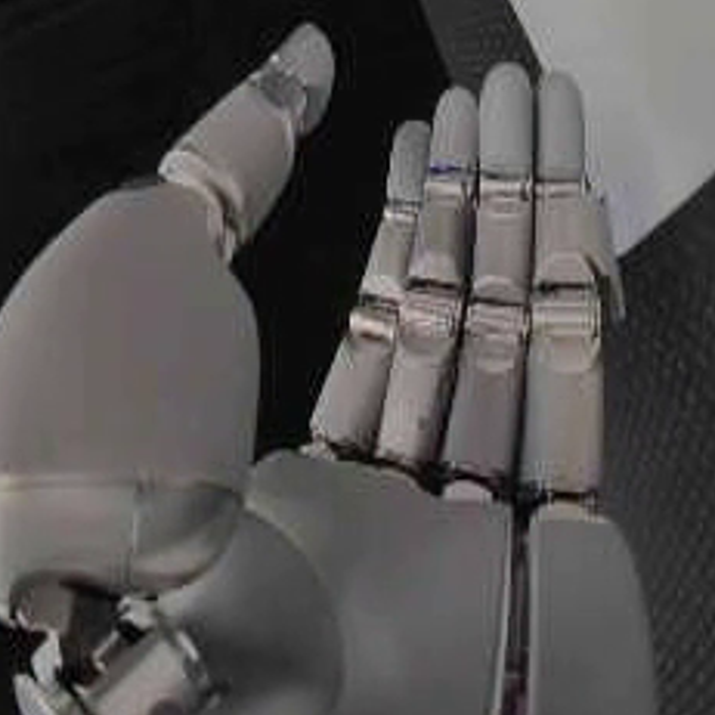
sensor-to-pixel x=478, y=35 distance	0.26 m
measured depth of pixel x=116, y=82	0.79 m
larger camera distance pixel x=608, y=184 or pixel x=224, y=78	Pixel x=224, y=78
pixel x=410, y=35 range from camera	0.82 m
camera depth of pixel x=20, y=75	0.77 m
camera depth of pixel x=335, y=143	0.69 m
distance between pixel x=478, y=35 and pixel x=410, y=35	0.68 m
